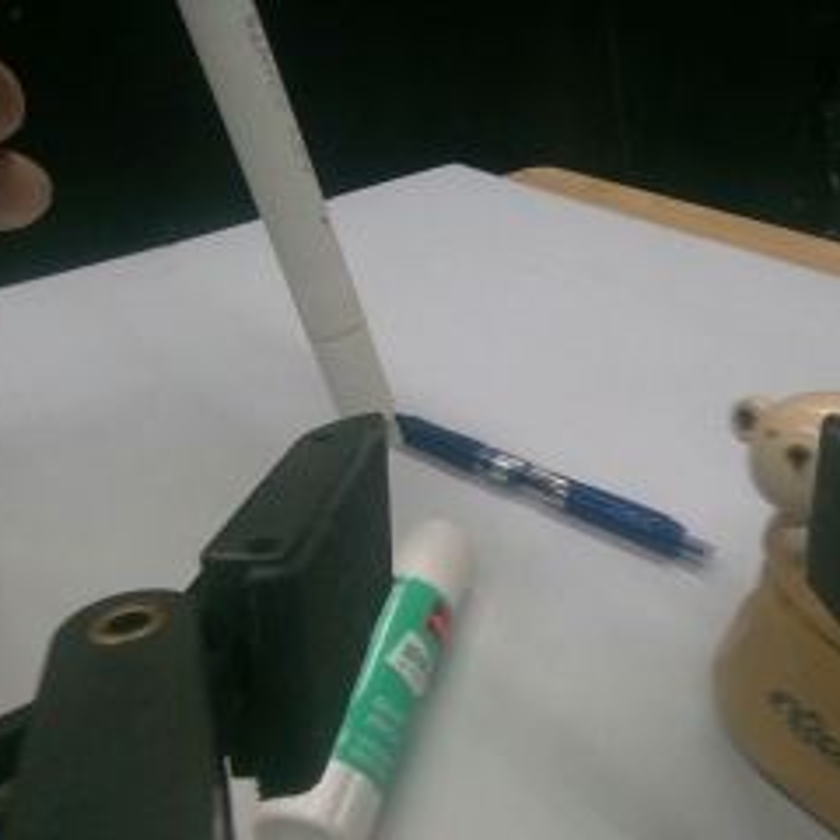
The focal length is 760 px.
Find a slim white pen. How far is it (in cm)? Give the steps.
Position in the image: (281, 180)
Opposite edges: (264, 216), (319, 194)
Apparent span = sqrt((319 - 264)**2 + (216 - 194)**2) = 59 px
Physical span ~ 1.2 cm
Depth = focal length * physical span / apparent span = 760 * 1.2 / 59 = 15.5 cm
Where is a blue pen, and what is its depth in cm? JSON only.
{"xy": [621, 516], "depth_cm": 26.1}
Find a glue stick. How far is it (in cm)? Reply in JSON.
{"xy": [414, 631], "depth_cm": 20.4}
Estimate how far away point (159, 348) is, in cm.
39.0
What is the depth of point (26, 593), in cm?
25.0
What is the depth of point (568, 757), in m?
0.196
